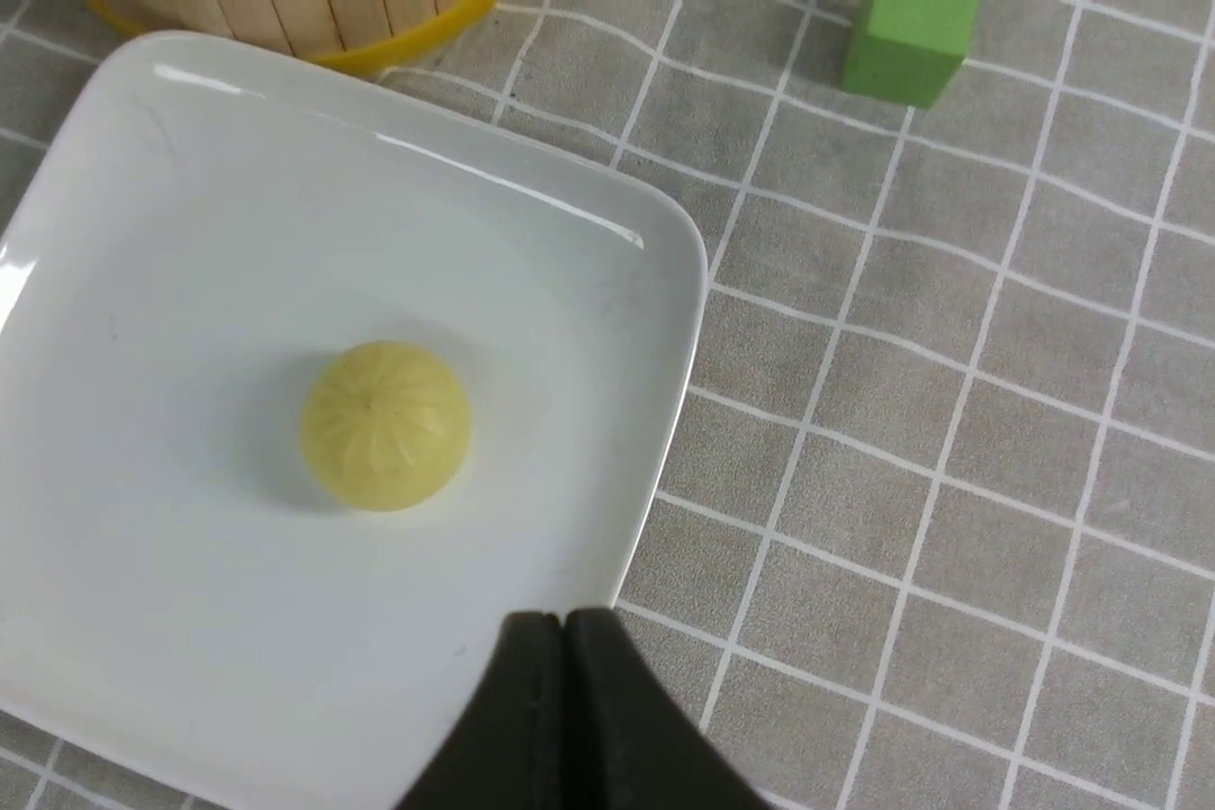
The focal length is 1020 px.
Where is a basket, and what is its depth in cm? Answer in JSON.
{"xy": [352, 35], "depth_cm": 38.1}
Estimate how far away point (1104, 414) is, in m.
0.359
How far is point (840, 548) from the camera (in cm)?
34.9
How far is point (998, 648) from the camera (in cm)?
33.9
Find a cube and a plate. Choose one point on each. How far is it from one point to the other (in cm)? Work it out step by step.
Cube: pixel (907, 80), depth: about 37.7 cm
Plate: pixel (113, 564), depth: about 34.6 cm
Difference in the image plane: about 33.0 cm
Depth difference = 37.7 - 34.6 = 3.1 cm
Straight-line distance = sqrt(difference in the image plane^2 + depth difference^2) = sqrt(33.0^2 + 3.1^2) = 33.1 cm
